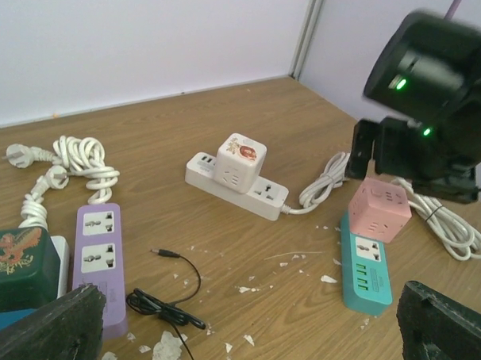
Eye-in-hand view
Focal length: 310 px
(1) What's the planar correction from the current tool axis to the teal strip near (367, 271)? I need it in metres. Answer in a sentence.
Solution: You'd move 0.152 m right and 0.190 m down.
